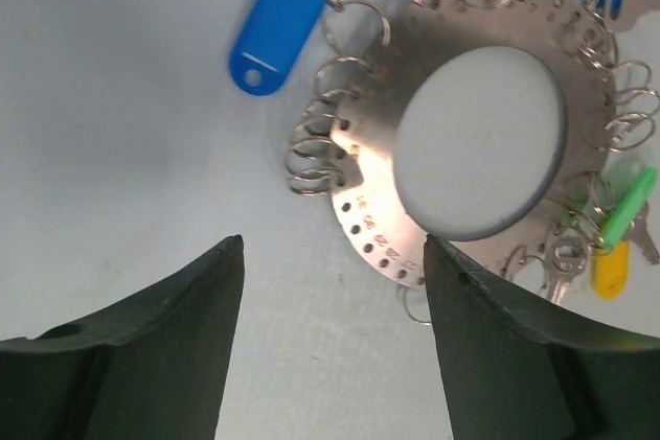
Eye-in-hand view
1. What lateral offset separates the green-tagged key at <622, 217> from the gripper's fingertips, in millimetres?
141 millimetres to the right
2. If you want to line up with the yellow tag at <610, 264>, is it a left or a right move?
Right
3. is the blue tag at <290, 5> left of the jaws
Yes
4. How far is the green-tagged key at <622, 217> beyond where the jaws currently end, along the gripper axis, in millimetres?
About 48 millimetres
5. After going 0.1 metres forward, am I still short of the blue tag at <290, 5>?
No
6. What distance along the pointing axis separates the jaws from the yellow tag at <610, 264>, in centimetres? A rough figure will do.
About 4 centimetres
